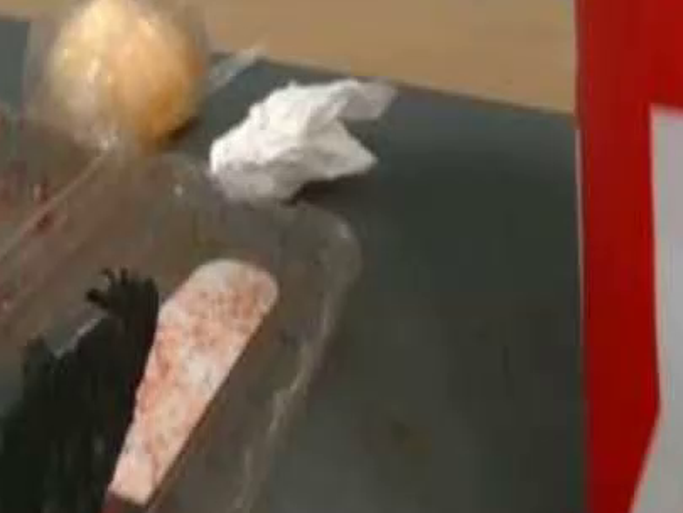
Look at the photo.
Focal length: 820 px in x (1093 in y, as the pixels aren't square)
The beige knotted bag located at <117, 61> sits 441 mm from the camera.
The real-world distance between the beige knotted bag located at <117, 61> and the crumpled tissue located at <297, 139> is approximately 102 mm.
The vector from the spot at <279, 247> to the spot at <58, 206> has a length of 93 mm.
In the real scene, the spot at <349, 9> and the spot at <209, 439> are separated by 430 mm, point to point.
From the camera's viewpoint, the farther of the spot at <279, 247> and the spot at <209, 439> is the spot at <279, 247>.
The camera is separated from the crumpled tissue located at <297, 139> by 412 mm.
